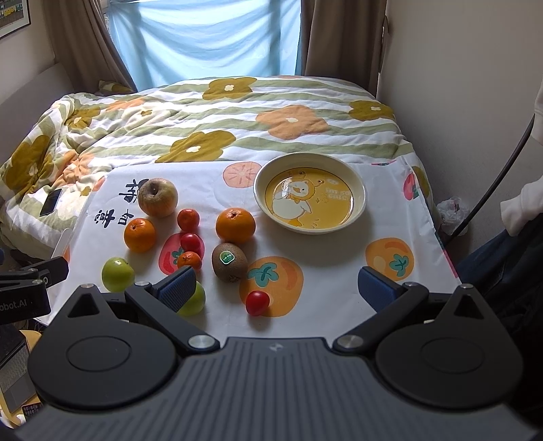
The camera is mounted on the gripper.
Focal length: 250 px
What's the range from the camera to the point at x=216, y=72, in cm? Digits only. 150.9
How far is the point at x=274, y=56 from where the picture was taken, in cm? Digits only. 146.9
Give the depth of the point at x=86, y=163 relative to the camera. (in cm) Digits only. 86.3
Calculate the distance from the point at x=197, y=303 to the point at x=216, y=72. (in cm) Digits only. 163.4
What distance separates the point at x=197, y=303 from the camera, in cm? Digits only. 29.7
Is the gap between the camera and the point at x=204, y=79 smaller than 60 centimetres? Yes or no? No.
